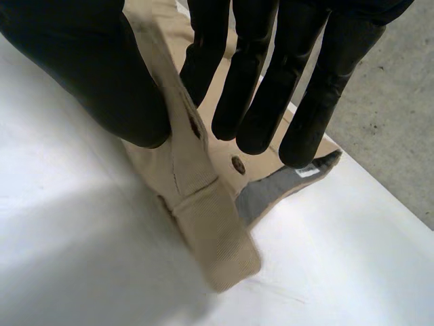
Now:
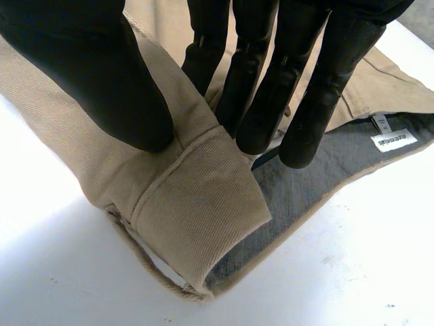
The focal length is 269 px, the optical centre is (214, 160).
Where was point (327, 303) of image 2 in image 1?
out of view
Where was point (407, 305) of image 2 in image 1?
out of view
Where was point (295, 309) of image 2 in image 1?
out of view
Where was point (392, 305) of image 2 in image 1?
out of view
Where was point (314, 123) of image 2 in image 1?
on the gripper
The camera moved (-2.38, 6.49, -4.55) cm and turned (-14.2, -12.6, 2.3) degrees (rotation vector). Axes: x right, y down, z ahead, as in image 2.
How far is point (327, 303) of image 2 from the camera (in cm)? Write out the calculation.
In image 1: out of view, so can't triangulate
Estimated depth ≈ 14.0 cm
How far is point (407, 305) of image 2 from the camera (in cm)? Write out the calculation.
In image 1: out of view, so can't triangulate
Estimated depth ≈ 15.7 cm
